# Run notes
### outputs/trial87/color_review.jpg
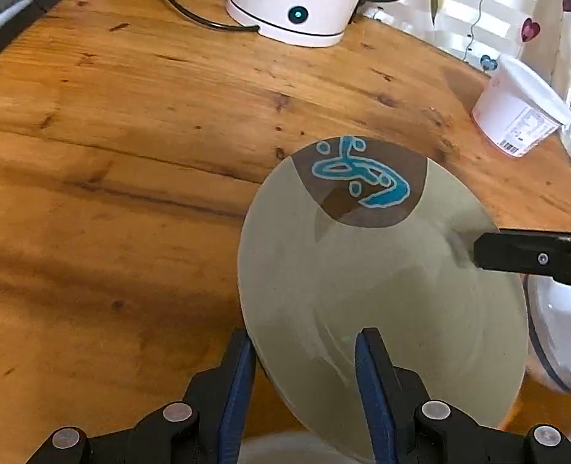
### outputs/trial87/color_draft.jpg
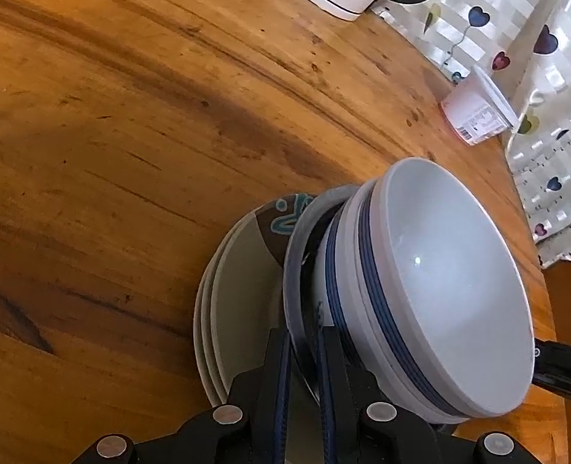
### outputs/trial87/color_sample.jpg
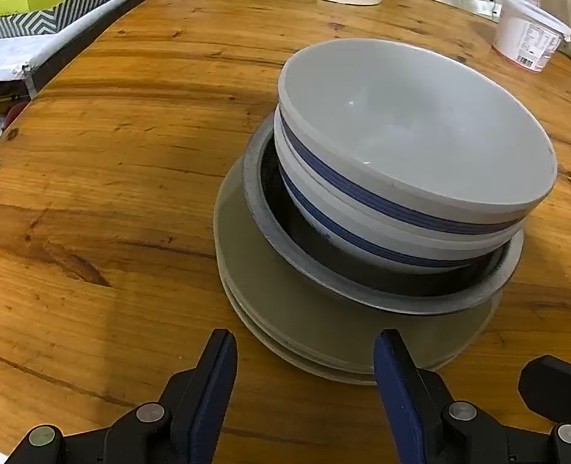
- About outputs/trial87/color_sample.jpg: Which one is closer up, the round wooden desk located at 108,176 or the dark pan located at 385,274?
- Of the round wooden desk located at 108,176 and the dark pan located at 385,274, the lower depth value goes to the dark pan.
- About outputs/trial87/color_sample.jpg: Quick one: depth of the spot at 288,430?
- Measured from the camera, the spot at 288,430 is 5.9 inches away.
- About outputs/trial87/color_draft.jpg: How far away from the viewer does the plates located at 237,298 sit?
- From the lens, the plates located at 237,298 are about 6.0 inches away.
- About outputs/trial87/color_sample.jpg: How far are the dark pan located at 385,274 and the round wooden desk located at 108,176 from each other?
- The round wooden desk located at 108,176 lies at a distance from the dark pan located at 385,274 of about 7.5 inches.
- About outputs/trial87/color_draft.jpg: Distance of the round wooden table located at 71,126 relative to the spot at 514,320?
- Between the spot at 514,320 and the round wooden table located at 71,126, the distance is 9.8 inches.
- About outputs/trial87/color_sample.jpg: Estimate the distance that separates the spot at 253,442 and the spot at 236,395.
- In the real scene, the spot at 253,442 and the spot at 236,395 are separated by 0.9 inches, point to point.
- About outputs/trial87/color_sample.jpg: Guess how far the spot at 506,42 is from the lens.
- From where the picture was taken, the spot at 506,42 is about 16.9 inches away.
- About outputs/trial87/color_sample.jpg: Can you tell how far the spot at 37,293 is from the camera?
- As far as I can tell, the spot at 37,293 is 6.9 inches from the camera.
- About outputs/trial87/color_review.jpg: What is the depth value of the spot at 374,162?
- Seen from the camera, the spot at 374,162 lies at a depth of 6.8 inches.
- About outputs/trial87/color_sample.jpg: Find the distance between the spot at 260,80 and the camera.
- The depth of the spot at 260,80 is 12.2 inches.
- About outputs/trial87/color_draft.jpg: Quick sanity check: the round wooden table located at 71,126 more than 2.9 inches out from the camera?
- yes
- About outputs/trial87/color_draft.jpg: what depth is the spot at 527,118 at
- Measured from the camera, the spot at 527,118 is 29.4 inches away.
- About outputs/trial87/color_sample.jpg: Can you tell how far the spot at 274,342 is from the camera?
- Along the camera's viewing axis, the spot at 274,342 is 6.2 inches out.
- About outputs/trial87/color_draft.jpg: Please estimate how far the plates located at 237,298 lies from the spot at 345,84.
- Measured point to point, the plates located at 237,298 and the spot at 345,84 are 11.6 inches apart.
